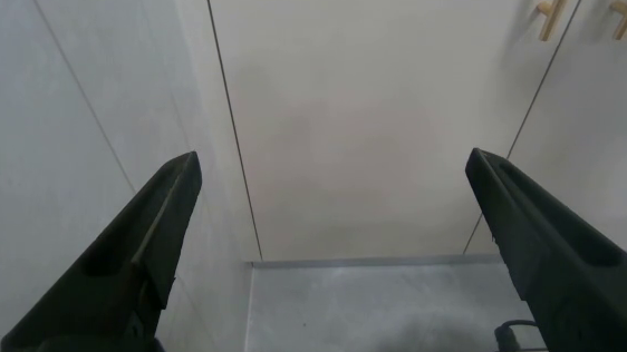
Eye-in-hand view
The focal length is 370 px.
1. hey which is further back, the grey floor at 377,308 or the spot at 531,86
the grey floor at 377,308
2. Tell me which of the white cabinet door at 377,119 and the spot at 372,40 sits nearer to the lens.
the spot at 372,40
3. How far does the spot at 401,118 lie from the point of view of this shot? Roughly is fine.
roughly 510 millimetres
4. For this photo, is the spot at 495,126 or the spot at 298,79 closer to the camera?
the spot at 298,79
